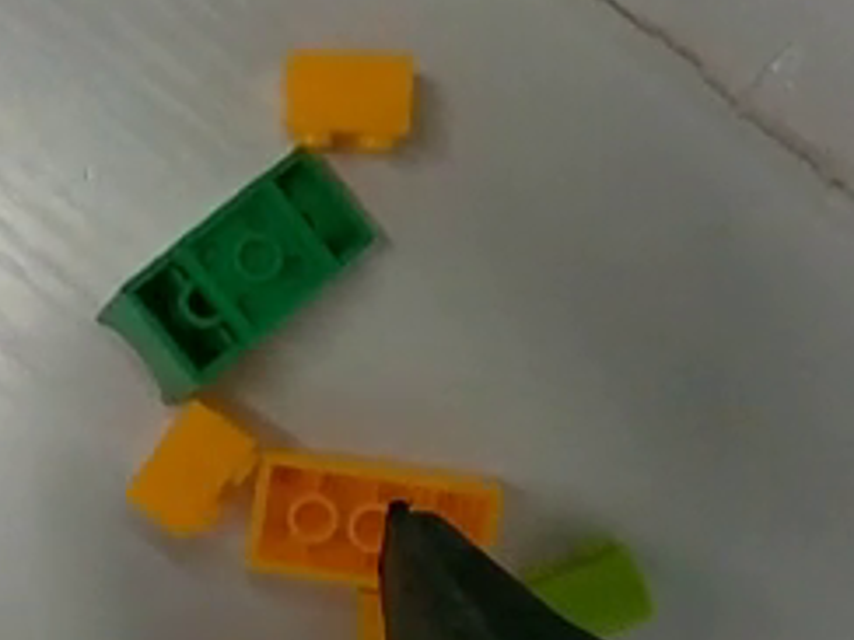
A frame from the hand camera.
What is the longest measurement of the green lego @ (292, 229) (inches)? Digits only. 1.3
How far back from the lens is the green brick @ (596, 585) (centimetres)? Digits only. 18.3
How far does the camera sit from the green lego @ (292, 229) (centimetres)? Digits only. 17.5
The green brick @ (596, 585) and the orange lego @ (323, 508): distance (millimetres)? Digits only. 38
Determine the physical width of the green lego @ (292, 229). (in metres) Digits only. 0.016
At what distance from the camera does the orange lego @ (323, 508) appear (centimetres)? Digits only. 18.3
